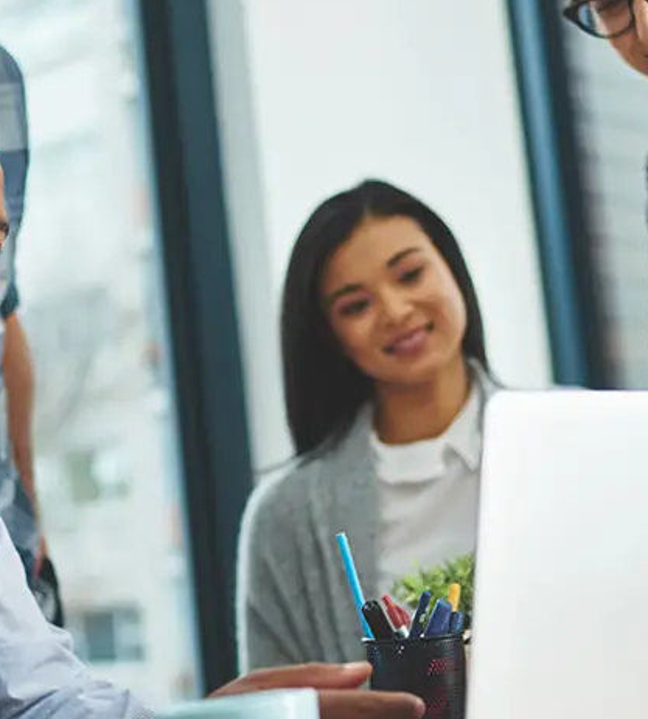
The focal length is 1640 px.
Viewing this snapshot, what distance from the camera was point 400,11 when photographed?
9.94 feet

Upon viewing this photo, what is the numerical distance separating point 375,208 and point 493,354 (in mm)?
753

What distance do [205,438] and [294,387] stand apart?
416mm

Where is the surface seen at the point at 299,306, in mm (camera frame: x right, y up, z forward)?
(-35, 75, 2317)

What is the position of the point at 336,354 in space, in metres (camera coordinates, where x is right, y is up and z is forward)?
(0.02, 0.01, 2.33)

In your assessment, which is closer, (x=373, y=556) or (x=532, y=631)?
(x=532, y=631)

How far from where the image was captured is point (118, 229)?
2.67m

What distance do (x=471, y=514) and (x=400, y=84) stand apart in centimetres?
107

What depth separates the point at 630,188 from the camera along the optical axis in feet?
9.62

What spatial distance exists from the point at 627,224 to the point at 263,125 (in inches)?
27.2

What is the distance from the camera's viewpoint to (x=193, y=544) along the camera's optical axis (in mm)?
2704

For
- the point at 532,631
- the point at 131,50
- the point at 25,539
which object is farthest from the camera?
the point at 131,50

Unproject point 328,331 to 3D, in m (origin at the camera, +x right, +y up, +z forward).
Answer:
(0.01, 0.04, 2.32)

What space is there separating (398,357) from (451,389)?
99 millimetres

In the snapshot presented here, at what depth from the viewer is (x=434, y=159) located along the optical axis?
3.02 m

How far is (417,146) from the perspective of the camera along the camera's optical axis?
3.00 m

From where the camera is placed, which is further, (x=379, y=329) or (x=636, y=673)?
(x=379, y=329)

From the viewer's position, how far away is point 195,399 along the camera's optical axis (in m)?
2.72

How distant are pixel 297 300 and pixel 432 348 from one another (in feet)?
0.67

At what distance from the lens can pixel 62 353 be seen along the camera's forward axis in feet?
8.16

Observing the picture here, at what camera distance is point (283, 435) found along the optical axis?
108 inches

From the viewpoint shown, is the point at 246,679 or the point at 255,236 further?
the point at 255,236

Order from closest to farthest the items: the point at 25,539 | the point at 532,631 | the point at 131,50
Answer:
1. the point at 532,631
2. the point at 25,539
3. the point at 131,50
